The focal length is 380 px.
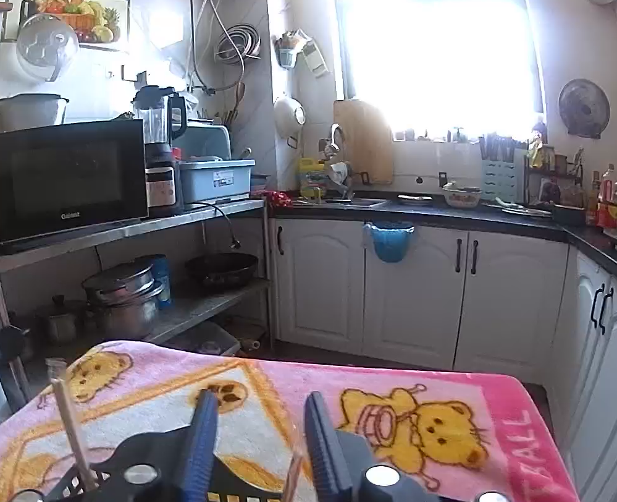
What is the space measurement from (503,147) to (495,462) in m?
1.714

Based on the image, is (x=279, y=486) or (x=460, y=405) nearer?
(x=279, y=486)

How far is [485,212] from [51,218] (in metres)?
1.485

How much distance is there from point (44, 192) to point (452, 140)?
1.801 meters

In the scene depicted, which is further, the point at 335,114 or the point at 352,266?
the point at 335,114

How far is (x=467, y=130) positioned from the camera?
70.30 inches

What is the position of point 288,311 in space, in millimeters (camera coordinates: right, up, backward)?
(-90, -279, -1730)

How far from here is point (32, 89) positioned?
940 millimetres

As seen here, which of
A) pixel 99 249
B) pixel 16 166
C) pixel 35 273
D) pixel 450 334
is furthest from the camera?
pixel 450 334

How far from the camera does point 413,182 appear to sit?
192.8 centimetres

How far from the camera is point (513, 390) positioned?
51.9 cm

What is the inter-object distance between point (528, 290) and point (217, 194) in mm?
1241

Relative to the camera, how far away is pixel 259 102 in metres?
1.839

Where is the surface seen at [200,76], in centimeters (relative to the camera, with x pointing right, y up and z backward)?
(-50.4, 88.7, -170.3)

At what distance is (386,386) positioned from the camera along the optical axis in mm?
554

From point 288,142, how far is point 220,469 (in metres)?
1.912

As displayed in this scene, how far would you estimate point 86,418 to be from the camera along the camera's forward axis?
443 mm

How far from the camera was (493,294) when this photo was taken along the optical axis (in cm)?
132.2

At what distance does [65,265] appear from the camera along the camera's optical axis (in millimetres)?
1120

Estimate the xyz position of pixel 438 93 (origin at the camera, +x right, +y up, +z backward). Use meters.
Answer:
(0.718, 0.870, -1.854)

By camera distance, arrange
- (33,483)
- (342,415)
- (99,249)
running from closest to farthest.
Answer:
(33,483), (342,415), (99,249)

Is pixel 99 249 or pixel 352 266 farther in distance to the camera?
pixel 352 266

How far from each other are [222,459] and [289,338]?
54.40 inches
